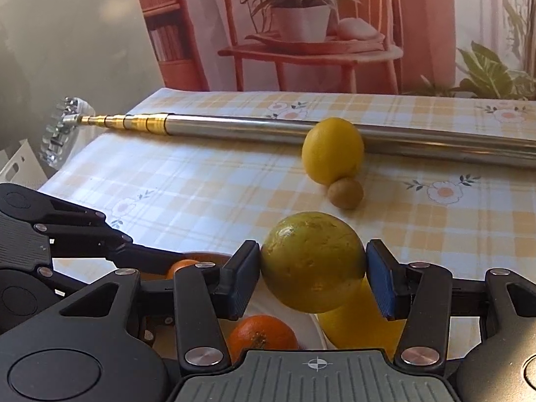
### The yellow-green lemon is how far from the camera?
It's about 128 mm away.

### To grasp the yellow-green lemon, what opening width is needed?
Just about 40 mm.

